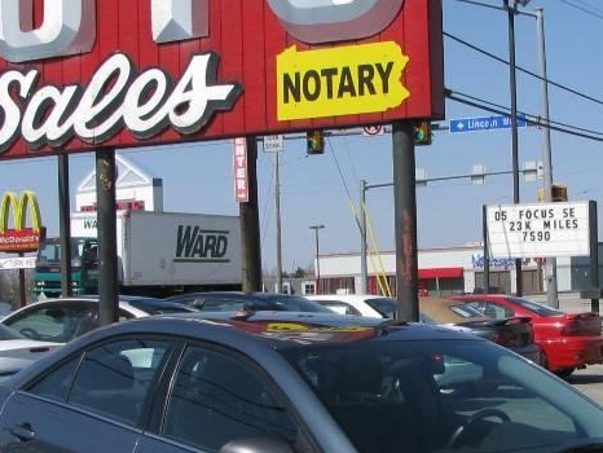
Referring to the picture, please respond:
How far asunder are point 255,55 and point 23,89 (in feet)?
9.92

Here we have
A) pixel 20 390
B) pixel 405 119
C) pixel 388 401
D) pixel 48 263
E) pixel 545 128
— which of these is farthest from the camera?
pixel 48 263

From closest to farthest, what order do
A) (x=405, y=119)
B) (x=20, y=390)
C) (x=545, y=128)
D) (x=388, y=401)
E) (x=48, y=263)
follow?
(x=388, y=401) → (x=20, y=390) → (x=405, y=119) → (x=545, y=128) → (x=48, y=263)

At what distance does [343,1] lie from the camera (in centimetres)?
1202

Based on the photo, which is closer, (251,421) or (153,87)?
(251,421)

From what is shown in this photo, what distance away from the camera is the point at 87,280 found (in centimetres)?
3875

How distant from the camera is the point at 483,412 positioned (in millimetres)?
4764

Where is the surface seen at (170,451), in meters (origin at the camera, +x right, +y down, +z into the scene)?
(-0.53, 0.92, 4.79)

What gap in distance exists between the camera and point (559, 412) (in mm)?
4987

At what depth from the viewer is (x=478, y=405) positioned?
4.80m

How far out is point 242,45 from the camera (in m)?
12.7

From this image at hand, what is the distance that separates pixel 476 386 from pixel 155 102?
349 inches

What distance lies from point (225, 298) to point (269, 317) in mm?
10778

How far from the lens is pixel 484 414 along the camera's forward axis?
15.6 feet

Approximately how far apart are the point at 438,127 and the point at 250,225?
9.90 m

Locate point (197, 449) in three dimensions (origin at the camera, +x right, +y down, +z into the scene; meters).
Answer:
(-0.42, 0.89, 4.70)

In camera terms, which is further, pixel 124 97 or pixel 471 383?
pixel 124 97

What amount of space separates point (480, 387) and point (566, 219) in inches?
1085

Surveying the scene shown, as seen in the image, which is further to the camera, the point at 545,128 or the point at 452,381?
the point at 545,128

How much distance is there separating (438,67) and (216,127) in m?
2.60

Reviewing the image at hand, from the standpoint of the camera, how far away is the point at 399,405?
4582 mm

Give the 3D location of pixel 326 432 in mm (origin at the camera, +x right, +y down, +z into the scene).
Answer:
(91, 760, 4286)

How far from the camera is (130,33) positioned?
1332 centimetres
